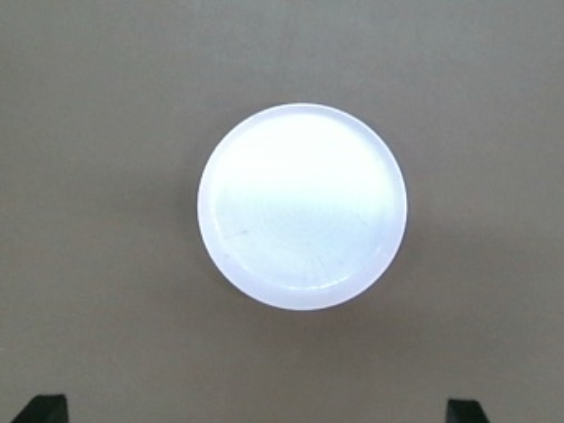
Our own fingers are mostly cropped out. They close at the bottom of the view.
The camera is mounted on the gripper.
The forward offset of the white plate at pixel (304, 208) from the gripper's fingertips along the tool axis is 42.0cm.
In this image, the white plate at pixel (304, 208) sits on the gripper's right.
